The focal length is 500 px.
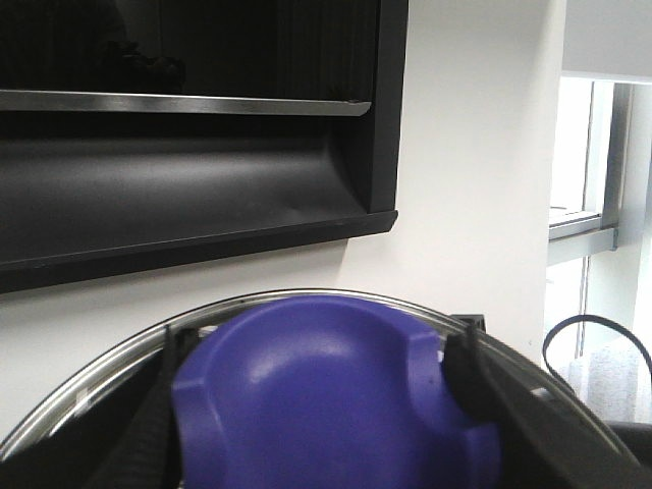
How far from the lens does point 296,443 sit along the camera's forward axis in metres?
0.094

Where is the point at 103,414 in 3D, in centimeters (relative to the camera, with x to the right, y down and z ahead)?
(-3.4, 2.9, 7.8)

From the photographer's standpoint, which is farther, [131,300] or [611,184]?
[611,184]

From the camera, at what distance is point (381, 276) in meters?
0.601

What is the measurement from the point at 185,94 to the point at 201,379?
1.134 feet

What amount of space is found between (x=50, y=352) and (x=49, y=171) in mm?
154

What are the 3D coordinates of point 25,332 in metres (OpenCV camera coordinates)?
(-0.236, 0.085, 0.399)

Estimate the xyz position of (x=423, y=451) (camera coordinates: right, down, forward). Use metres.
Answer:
(0.018, 0.041, 0.092)

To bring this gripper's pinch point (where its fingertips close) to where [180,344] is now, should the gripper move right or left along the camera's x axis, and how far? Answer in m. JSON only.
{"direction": "left", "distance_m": 0.031}

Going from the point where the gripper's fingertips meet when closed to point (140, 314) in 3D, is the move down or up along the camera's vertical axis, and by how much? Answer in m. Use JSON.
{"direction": "down", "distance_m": 0.047}

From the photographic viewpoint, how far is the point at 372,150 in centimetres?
47.2

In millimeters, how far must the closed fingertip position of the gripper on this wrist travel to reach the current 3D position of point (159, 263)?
296

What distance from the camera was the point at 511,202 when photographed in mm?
716

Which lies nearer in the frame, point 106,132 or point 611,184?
point 106,132

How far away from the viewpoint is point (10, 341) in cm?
39.4

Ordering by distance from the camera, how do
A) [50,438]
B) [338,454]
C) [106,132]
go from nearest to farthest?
[50,438] → [338,454] → [106,132]

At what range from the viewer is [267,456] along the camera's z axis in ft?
0.299

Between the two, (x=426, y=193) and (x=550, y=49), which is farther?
(x=550, y=49)

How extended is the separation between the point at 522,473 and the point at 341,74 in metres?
0.425

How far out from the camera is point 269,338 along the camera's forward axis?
0.352 feet

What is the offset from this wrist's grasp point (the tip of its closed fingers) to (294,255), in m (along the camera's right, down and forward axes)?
(-0.033, 0.000, 0.411)

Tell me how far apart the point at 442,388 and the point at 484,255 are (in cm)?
63.4

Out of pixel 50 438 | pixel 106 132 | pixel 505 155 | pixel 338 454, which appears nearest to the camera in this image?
pixel 50 438

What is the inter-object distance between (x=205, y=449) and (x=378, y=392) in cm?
3.5

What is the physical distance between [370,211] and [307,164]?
7.6 centimetres

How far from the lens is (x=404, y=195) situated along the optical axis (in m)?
0.599

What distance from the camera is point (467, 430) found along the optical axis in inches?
3.58
